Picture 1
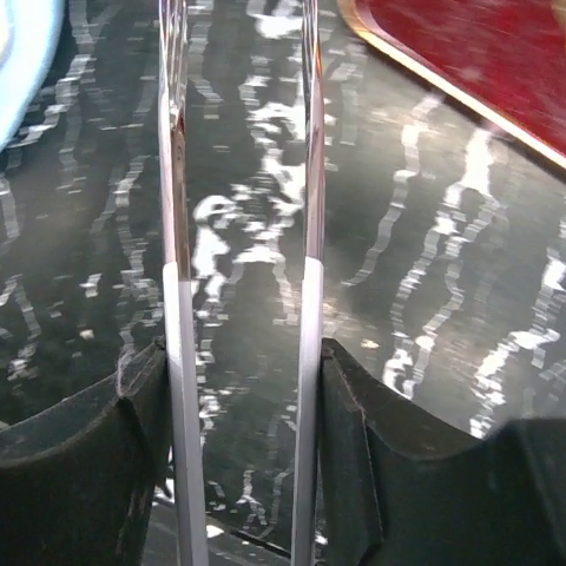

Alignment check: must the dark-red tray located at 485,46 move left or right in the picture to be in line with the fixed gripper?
left
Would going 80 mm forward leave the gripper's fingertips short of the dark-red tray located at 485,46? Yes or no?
Yes.
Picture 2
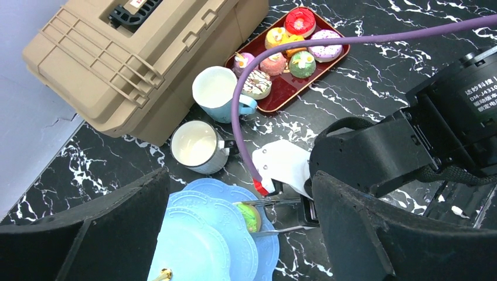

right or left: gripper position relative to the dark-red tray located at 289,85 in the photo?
left
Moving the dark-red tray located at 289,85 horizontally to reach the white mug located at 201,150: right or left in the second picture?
left
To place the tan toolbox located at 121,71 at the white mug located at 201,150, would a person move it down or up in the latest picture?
down
